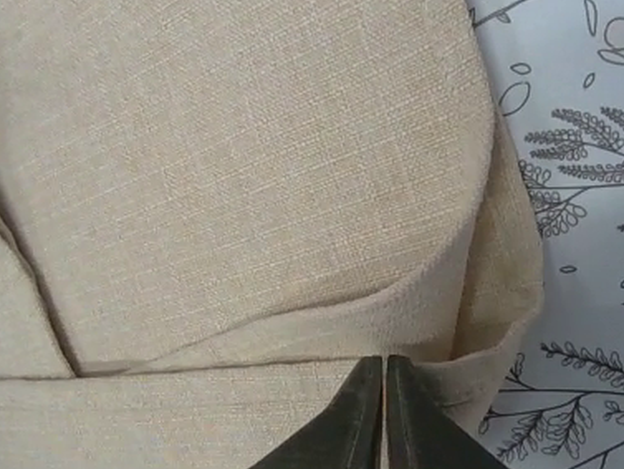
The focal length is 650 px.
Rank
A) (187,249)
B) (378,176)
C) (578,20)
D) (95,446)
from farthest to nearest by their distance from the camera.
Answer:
1. (95,446)
2. (187,249)
3. (378,176)
4. (578,20)

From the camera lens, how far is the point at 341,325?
161 millimetres

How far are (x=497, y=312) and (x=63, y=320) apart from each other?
14.7cm

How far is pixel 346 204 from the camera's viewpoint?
156 millimetres

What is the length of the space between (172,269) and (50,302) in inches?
2.32

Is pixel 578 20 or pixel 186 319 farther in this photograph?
pixel 186 319

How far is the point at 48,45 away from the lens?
202 millimetres

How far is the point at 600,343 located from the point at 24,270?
18.0 cm

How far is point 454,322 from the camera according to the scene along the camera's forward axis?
14.6 centimetres

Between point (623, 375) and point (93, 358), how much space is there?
0.16 metres

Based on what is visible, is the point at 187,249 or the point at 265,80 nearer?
the point at 265,80

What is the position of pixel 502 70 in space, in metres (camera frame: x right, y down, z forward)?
(0.039, -0.034, 0.134)

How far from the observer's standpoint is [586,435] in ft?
0.45

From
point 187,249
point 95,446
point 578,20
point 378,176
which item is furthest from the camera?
point 95,446

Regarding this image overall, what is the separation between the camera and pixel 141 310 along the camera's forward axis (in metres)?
0.20

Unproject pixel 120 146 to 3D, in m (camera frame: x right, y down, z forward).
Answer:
(-0.053, -0.024, 0.193)

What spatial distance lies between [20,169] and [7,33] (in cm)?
4.0

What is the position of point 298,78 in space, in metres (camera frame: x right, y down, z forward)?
(-0.003, -0.036, 0.157)

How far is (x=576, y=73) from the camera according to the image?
126 mm

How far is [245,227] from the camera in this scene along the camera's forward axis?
0.570 ft

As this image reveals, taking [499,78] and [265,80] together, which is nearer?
[499,78]

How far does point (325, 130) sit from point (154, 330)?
85 millimetres

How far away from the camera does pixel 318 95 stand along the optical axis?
15.5 centimetres
